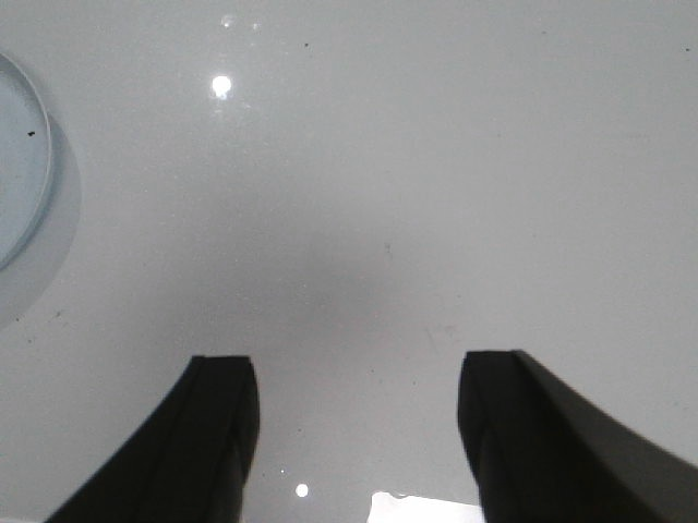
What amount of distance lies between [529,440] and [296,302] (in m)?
0.247

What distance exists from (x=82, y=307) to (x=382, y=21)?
0.269 m

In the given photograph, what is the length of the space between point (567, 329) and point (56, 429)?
0.302 metres

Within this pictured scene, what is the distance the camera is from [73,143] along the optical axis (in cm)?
34.7

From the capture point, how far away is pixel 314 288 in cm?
32.8

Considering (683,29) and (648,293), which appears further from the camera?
(683,29)

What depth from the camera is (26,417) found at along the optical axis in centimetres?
30.6

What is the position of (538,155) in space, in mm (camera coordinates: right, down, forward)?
(126, -61, 351)

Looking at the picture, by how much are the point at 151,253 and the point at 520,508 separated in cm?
29.5

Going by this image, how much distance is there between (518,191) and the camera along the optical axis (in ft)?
1.133

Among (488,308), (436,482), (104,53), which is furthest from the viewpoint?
(104,53)

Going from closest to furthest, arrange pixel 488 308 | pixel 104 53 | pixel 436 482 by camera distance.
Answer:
pixel 436 482 < pixel 488 308 < pixel 104 53

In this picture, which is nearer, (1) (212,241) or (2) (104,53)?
(1) (212,241)

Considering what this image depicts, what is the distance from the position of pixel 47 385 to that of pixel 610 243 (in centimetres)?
34.7

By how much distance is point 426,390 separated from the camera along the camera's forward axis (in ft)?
1.031

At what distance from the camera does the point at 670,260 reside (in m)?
0.336

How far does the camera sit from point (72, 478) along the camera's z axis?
0.299m

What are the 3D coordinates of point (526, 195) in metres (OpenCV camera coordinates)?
(0.116, -0.034, 0.345)

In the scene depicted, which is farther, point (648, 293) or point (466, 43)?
point (466, 43)

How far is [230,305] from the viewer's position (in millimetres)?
324

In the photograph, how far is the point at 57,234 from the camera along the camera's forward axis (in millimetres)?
332

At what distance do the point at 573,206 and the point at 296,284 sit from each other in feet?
0.598

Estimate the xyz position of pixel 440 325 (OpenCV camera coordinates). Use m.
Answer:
(0.057, 0.046, 0.324)
